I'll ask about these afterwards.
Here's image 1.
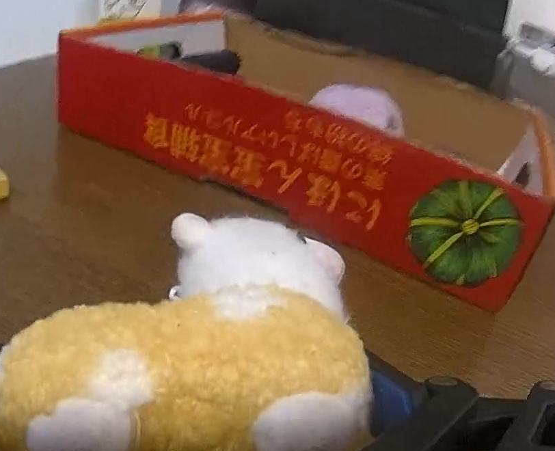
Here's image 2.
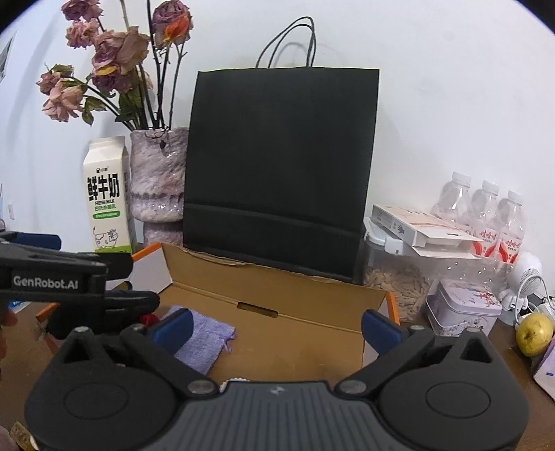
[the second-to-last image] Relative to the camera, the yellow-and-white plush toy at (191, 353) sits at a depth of 9.0 cm.
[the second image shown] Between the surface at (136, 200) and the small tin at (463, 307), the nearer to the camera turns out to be the small tin at (463, 307).
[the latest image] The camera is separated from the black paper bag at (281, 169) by 30.7 cm.
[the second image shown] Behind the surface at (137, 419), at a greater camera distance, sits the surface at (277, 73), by 22.7 cm.
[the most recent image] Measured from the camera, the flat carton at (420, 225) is 27.3 cm away.
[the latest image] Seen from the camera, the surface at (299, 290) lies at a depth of 31.5 cm.
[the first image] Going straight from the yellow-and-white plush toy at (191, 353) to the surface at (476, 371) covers 17.1 cm.
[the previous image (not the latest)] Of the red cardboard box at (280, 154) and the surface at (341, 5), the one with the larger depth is the surface at (341, 5).
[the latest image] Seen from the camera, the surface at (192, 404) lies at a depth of 4.8 cm.
